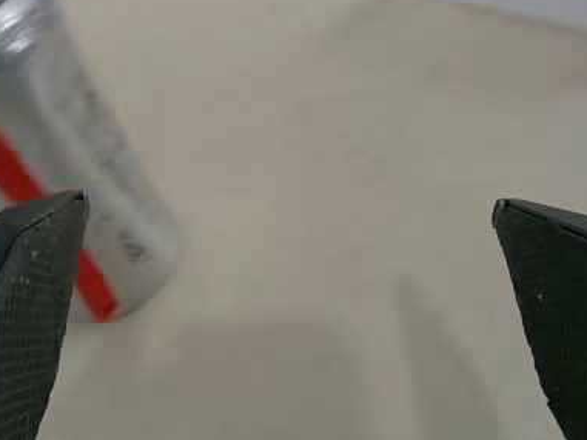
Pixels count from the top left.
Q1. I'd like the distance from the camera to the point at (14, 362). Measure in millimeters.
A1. ~70 mm.

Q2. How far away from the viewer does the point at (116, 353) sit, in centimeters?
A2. ~17.6 cm.

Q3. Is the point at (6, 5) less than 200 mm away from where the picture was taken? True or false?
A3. True.

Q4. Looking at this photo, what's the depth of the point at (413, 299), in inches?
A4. ~6.6 in.

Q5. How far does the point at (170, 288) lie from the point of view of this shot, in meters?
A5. ~0.188 m.

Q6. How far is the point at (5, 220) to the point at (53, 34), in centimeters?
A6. ~7.9 cm.

